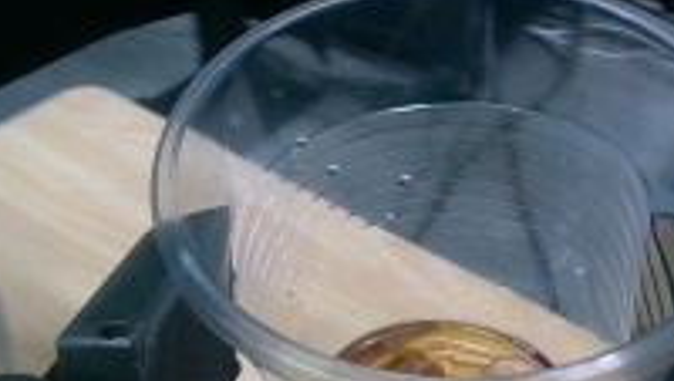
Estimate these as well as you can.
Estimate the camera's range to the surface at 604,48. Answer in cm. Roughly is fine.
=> 9 centimeters.
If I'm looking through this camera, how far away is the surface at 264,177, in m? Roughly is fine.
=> 0.10 meters.
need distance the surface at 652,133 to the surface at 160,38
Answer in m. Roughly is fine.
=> 1.72 meters.
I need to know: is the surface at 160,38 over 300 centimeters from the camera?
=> No.
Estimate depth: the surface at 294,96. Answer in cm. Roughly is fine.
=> 10 centimeters.
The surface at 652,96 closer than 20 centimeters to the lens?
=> Yes.
